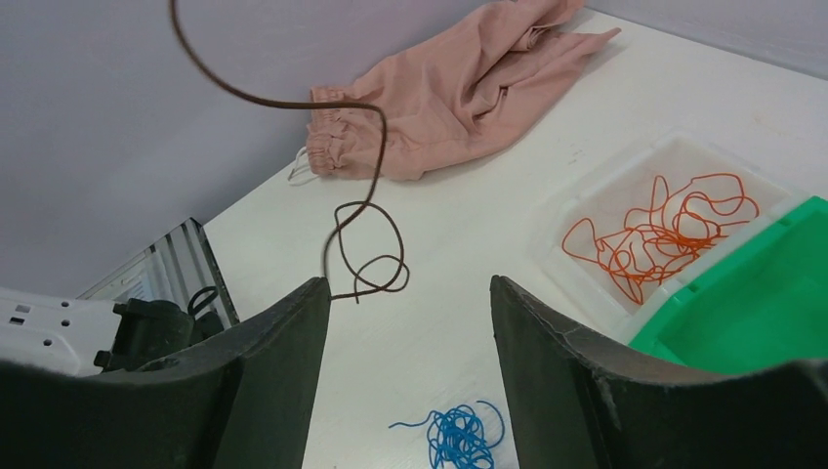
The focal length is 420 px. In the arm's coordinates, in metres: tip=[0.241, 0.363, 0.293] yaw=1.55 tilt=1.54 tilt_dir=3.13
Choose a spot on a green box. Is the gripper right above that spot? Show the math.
Green box: pixel (740, 322)
Spot straight below the gripper: (509, 444)
Offset right in the picture ~ 0.207 m
Offset up in the picture ~ 0.081 m
Picture right, in the arm's axes = (cos(yaw), sin(yaw)) = (cos(1.55), sin(1.55)) = (0.021, 1.000)
Picture up, in the arm's axes = (-sin(yaw), cos(yaw)) = (-1.000, 0.021)
Move = offset right * picture right + offset up * picture up = 0.207 * (0.021, 1.000) + 0.081 * (-1.000, 0.021) = (-0.077, 0.209) m
New position = tip + move = (0.241, 0.363) + (-0.077, 0.209) = (0.164, 0.572) m
Length of the move = sqrt((-0.077)**2 + 0.209**2) = 0.223 m
Lined up (within 0.02 m)? 0.223 >= 0.02, so no
